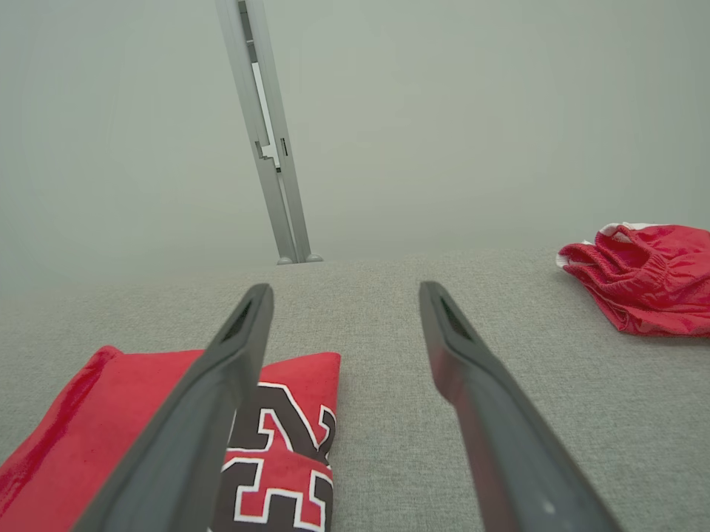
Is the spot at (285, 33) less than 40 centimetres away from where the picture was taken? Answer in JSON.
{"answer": false}
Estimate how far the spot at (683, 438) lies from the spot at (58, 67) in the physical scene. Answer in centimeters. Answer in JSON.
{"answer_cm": 104.0}
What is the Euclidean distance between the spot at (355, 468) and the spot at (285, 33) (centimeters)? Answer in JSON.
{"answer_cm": 69.6}
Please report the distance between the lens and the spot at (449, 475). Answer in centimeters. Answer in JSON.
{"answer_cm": 21.8}
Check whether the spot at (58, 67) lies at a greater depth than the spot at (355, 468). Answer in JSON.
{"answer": true}
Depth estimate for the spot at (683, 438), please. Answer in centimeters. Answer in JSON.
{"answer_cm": 22.2}
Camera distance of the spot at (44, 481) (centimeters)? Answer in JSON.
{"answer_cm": 20.0}
